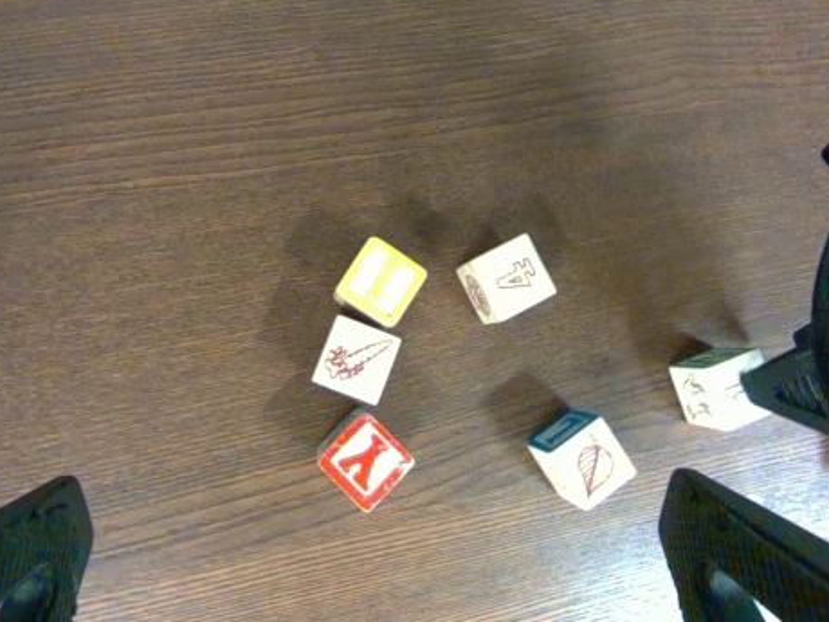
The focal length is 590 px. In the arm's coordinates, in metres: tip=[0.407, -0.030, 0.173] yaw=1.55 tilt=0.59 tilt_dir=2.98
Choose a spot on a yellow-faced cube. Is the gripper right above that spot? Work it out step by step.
Yellow-faced cube: at (381, 285)
Spot straight below the gripper: (344, 422)
Error right in the picture ≈ 0.015 m
Error up in the picture ≈ 0.058 m
Picture right, in the arm's axes = (cos(yaw), sin(yaw)) = (cos(1.55), sin(1.55)) = (0.021, 1.000)
Picture up, in the arm's axes = (-sin(yaw), cos(yaw)) = (-1.000, 0.021)
Move = error right × picture right + error up × picture up = 0.015 × (0.021, 1.000) + 0.058 × (-1.000, 0.021) = (-0.058, 0.016) m
New position = tip + move = (0.407, -0.030) + (-0.058, 0.016) = (0.349, -0.014) m
Length of the move = √((-0.058)² + 0.016²) = 0.060 m
Lined up (within 0.02 m)? 0.060 ≥ 0.02, so no
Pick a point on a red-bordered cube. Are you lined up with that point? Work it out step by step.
Red-bordered cube: at (364, 458)
Spot straight below the gripper: (344, 422)
Error right in the picture ≈ 0.008 m
Error up in the picture ≈ -0.014 m
Picture right, in the arm's axes = (cos(yaw), sin(yaw)) = (cos(1.55), sin(1.55)) = (0.021, 1.000)
Picture up, in the arm's axes = (-sin(yaw), cos(yaw)) = (-1.000, 0.021)
Move = error right × picture right + error up × picture up = 0.008 × (0.021, 1.000) + (-0.014) × (-1.000, 0.021) = (0.014, 0.008) m
New position = tip + move = (0.407, -0.030) + (0.014, 0.008) = (0.421, -0.022) m
Length of the move = √(0.014² + 0.008²) = 0.016 m
Lined up (within 0.02 m)? 0.016 < 0.02, so yes
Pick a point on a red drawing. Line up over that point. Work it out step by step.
Red drawing: at (345, 370)
Spot straight below the gripper: (344, 422)
Error right in the picture ≈ 0.000 m
Error up in the picture ≈ 0.023 m
Picture right, in the arm's axes = (cos(yaw), sin(yaw)) = (cos(1.55), sin(1.55)) = (0.021, 1.000)
Picture up, in the arm's axes = (-sin(yaw), cos(yaw)) = (-1.000, 0.021)
Move = error right × picture right + error up × picture up = 0.000 × (0.021, 1.000) + 0.023 × (-1.000, 0.021) = (-0.023, 0.000) m
New position = tip + move = (0.407, -0.030) + (-0.023, 0.000) = (0.384, -0.030) m
Length of the move = √((-0.023)² + 0.000²) = 0.023 m
Lined up before the move (within 0.02 m)? 0.023 ≥ 0.02, so no
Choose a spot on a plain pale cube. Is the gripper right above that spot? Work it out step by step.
Plain pale cube: at (505, 278)
Spot straight below the gripper: (344, 422)
Error right in the picture ≈ 0.070 m
Error up in the picture ≈ 0.063 m
Picture right, in the arm's axes = (cos(yaw), sin(yaw)) = (cos(1.55), sin(1.55)) = (0.021, 1.000)
Picture up, in the arm's axes = (-sin(yaw), cos(yaw)) = (-1.000, 0.021)
Move = error right × picture right + error up × picture up = 0.070 × (0.021, 1.000) + 0.063 × (-1.000, 0.021) = (-0.062, 0.071) m
New position = tip + move = (0.407, -0.030) + (-0.062, 0.071) = (0.345, 0.041) m
Length of the move = √((-0.062)² + 0.071²) = 0.094 m
Lined up (within 0.02 m)? 0.094 ≥ 0.02, so no
